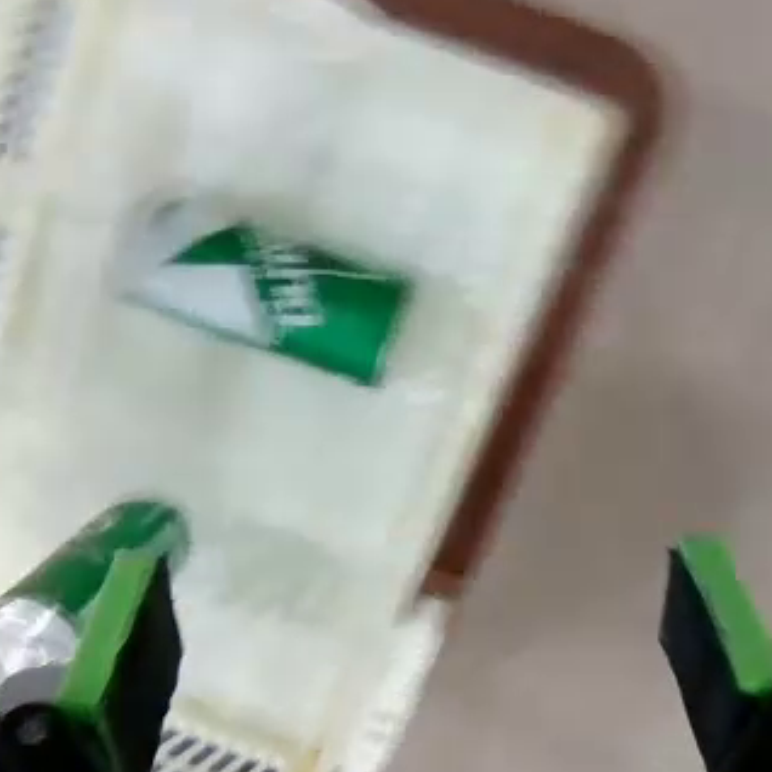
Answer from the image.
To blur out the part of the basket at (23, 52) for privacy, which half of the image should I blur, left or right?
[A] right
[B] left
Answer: [B]
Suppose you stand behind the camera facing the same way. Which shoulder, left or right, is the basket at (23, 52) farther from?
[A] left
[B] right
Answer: [B]
